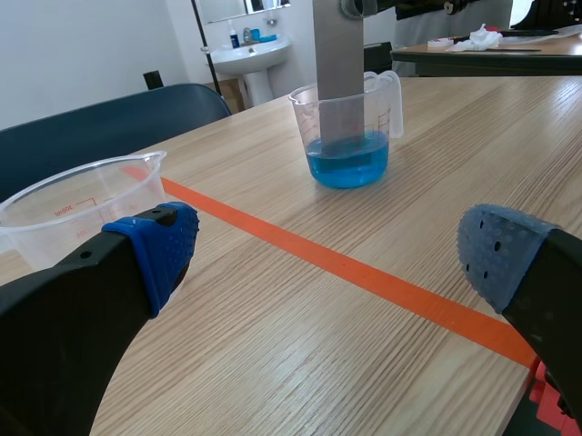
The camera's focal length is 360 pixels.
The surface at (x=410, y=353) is zero inches above the table.
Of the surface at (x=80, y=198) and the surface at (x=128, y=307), the surface at (x=128, y=307) is higher.
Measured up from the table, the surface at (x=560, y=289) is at four inches.
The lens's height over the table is six inches.
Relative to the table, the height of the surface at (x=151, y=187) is three inches.
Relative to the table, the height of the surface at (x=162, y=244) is four inches.
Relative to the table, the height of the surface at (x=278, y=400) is zero inches.
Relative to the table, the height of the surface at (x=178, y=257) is four inches.
